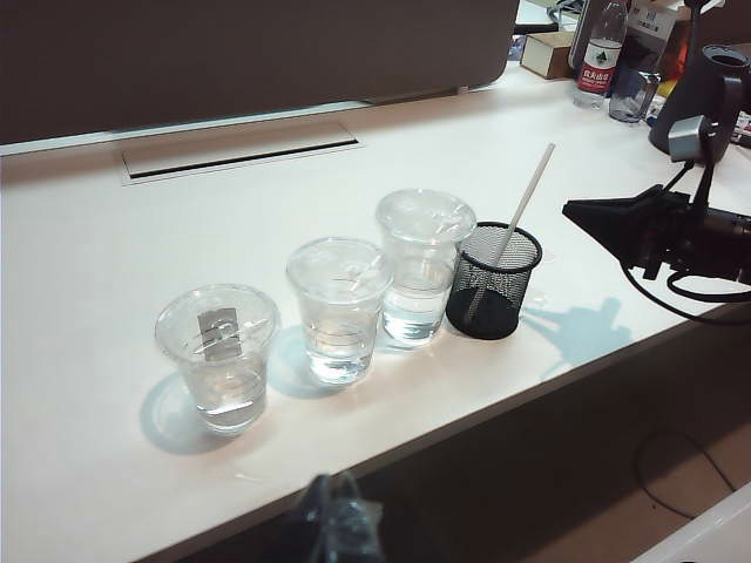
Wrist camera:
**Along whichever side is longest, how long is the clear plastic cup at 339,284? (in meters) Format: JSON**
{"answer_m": 0.141}

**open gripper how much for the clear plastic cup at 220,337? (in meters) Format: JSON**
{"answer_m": 0.082}

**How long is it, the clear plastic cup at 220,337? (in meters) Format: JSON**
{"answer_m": 0.120}

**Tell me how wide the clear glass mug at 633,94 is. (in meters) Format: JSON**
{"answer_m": 0.077}

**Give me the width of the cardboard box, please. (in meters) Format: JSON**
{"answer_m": 0.113}

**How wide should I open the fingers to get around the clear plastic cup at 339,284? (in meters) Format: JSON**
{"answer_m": 0.076}

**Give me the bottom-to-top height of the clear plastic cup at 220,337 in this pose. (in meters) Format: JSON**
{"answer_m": 0.109}

